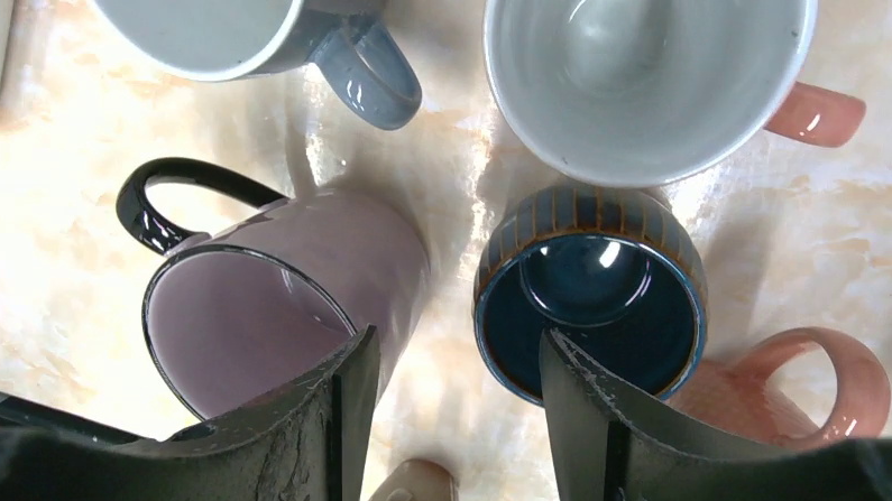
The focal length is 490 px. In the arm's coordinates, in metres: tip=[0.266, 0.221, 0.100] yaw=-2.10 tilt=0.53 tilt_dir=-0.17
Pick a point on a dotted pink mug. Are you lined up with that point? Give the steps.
Dotted pink mug: pixel (728, 398)
Where the gripper would land: (473, 310)
Gap right in the picture: about 0.096 m
Gap up in the picture: about -0.039 m
Picture right, in the arm's axes = (cos(yaw), sin(yaw)) = (cos(-2.10), sin(-2.10)) = (-0.505, -0.863)
Picture up, in the arm's axes = (-sin(yaw), cos(yaw)) = (0.863, -0.505)
Move = gap right * picture right + gap up * picture up = 0.096 * (-0.505, -0.863) + (-0.039) * (0.863, -0.505) = (-0.082, -0.063) m
New position = tip + move = (0.266, 0.221) + (-0.082, -0.063) = (0.184, 0.158) m
Distance to move = sqrt((-0.082)^2 + (-0.063)^2) = 0.103 m
Lined up (within 0.02 m)? 0.103 >= 0.02, so no
